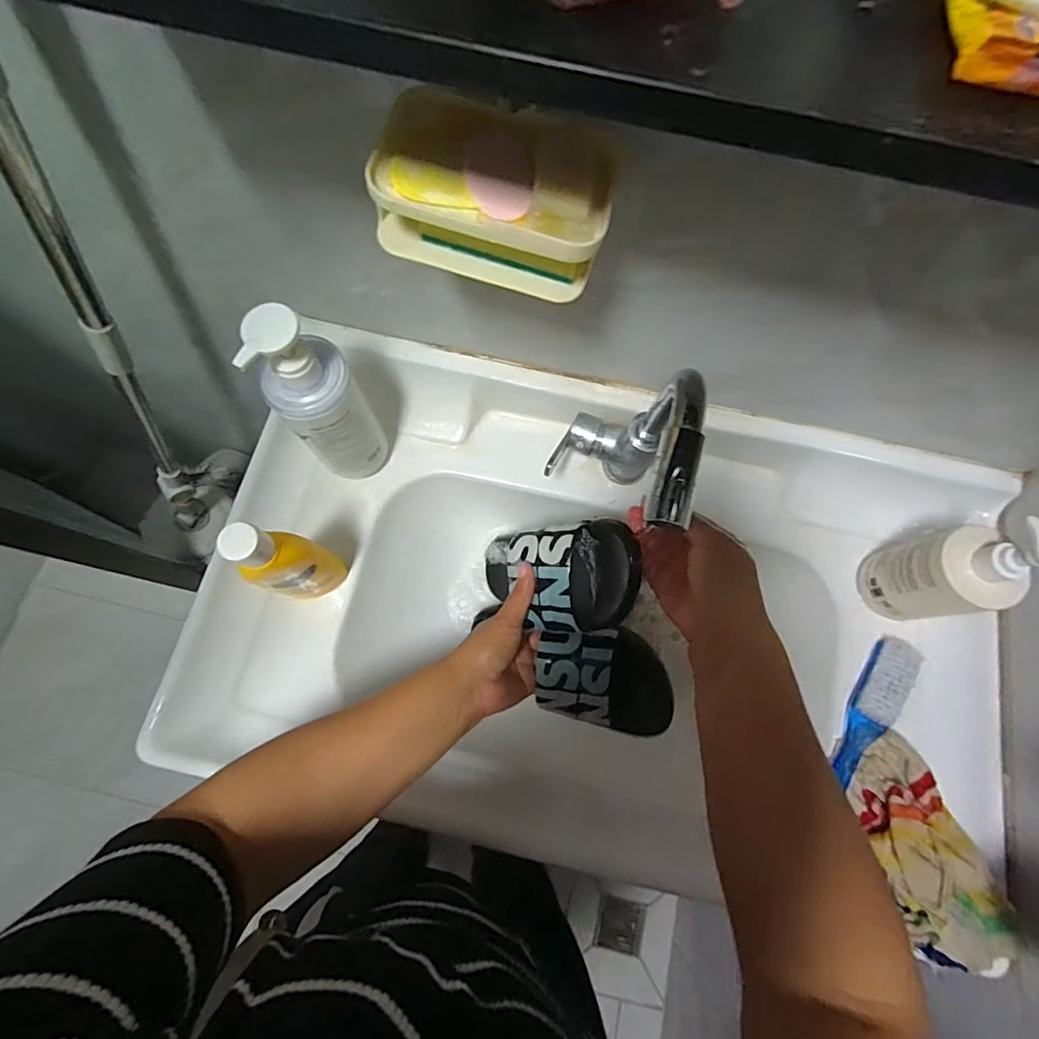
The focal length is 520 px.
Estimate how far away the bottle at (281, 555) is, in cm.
48.3
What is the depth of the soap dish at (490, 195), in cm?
31.1
